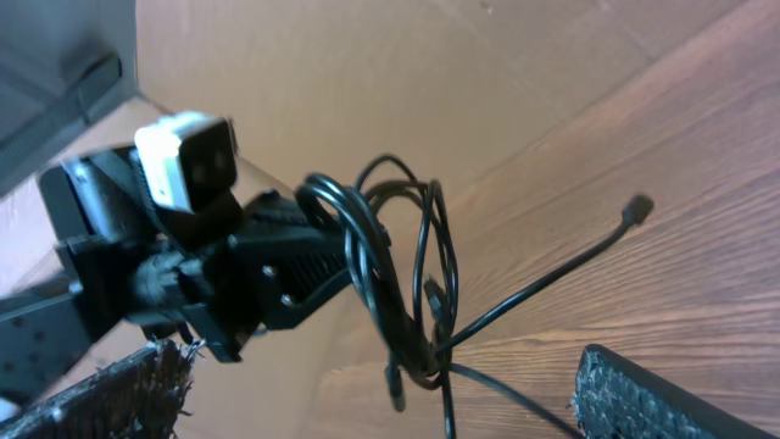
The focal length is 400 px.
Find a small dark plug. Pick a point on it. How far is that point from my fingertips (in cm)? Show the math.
Where the fingertips would meet: at (385, 363), depth ≈ 9.5 cm
Small dark plug: at (638, 209), depth ≈ 42.2 cm
Ahead = object depth - fingertip depth = 42.2 - 9.5 = 32.7 cm
Right of the fingertips ≈ 27.0 cm
Down from the fingertips ≈ -4.4 cm
Total distance = √(ahead² + right² + down²) = √(32.7² + 27.0² + (-4.4)²) = 42.6 cm
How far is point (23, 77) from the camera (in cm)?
287.1
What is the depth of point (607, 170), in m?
0.52
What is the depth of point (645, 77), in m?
0.55
